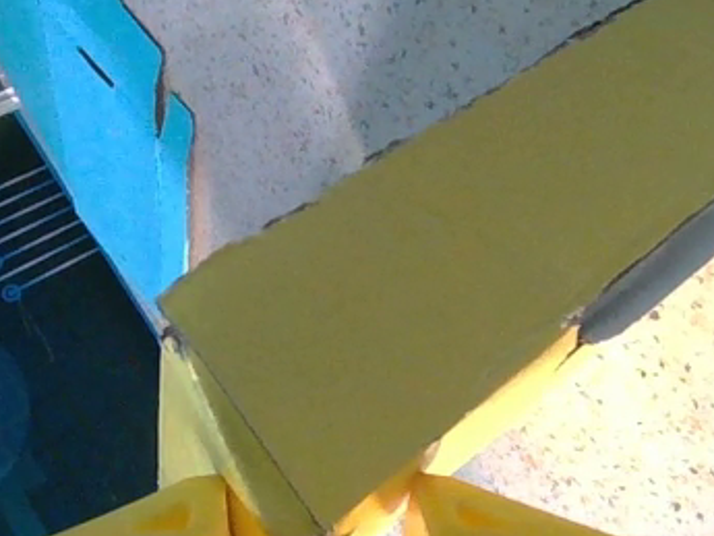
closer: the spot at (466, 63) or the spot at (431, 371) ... spot at (431, 371)
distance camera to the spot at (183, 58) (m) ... 0.392
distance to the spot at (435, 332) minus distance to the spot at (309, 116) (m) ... -0.228
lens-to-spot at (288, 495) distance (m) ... 0.081
